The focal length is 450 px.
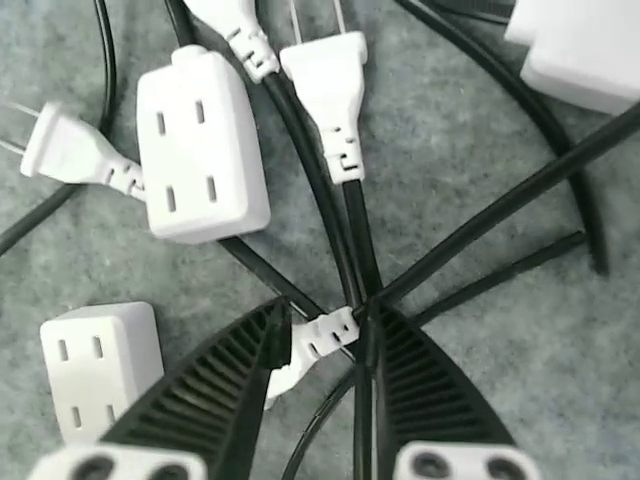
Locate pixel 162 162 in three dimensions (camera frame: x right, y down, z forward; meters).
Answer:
(-0.045, -0.021, 0.134)

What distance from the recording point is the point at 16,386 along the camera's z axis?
7.41 inches

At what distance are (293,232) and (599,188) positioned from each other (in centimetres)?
9.1

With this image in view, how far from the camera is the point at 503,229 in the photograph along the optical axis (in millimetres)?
136

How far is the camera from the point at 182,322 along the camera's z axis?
0.541ft

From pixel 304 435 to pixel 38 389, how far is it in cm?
11.2

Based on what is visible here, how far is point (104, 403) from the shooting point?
154mm

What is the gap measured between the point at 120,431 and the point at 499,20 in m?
0.138

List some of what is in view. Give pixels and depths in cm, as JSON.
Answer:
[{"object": "small white plug", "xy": [317, 336], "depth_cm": 14.5}]

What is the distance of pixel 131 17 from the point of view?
0.491 ft

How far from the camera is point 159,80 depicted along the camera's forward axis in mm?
132

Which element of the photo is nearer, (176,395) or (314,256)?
(176,395)

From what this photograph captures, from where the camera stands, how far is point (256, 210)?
0.135 m

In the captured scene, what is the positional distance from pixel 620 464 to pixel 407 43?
0.475ft

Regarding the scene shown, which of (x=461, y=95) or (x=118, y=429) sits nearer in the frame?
(x=118, y=429)

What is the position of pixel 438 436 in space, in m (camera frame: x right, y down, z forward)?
(0.022, 0.036, 0.082)

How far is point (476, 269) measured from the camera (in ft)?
0.459
